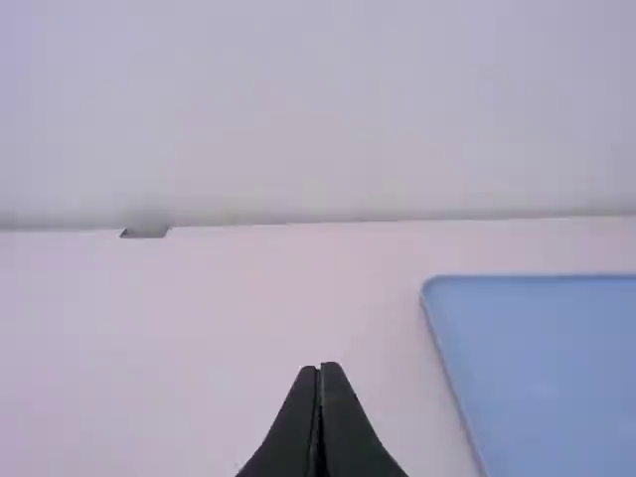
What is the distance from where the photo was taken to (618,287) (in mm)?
435

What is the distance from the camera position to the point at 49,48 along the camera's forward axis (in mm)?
486

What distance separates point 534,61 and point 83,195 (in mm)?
658

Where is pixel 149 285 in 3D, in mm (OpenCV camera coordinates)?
(-198, 50, 454)

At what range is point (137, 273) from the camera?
1.562ft

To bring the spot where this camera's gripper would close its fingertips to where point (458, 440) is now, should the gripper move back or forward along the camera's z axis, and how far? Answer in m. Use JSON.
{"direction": "forward", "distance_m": 0.194}

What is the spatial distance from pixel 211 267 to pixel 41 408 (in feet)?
0.725

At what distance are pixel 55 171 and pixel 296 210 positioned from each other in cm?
35.9

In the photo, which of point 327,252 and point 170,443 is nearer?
point 170,443

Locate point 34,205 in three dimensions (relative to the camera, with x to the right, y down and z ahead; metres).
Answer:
(-0.437, -0.058, 0.592)

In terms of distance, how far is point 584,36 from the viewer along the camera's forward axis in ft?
1.574

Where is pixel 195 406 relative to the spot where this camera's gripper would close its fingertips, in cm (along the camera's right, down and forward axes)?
(-10.1, 9.8, 22.0)

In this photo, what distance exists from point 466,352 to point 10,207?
673 mm

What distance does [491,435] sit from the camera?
28.8 cm

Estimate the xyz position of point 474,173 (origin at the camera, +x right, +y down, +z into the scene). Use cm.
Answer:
(22.8, -10.3, 57.2)

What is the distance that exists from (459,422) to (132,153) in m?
0.527

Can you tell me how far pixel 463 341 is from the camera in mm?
369

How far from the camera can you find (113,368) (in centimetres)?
34.9

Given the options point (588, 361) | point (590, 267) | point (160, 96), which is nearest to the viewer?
point (588, 361)

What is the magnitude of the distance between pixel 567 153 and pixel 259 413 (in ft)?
1.785

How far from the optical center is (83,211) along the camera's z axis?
59.8 cm

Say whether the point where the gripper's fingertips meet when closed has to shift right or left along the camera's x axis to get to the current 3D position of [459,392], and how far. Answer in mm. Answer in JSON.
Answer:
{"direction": "right", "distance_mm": 115}

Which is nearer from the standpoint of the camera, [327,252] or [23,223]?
[327,252]

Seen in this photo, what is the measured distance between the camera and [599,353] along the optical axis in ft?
1.164

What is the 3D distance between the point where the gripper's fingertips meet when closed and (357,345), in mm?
287

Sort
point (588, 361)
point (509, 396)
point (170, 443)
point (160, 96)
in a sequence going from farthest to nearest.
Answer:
point (160, 96) > point (588, 361) > point (509, 396) > point (170, 443)

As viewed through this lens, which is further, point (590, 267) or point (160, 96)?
point (160, 96)
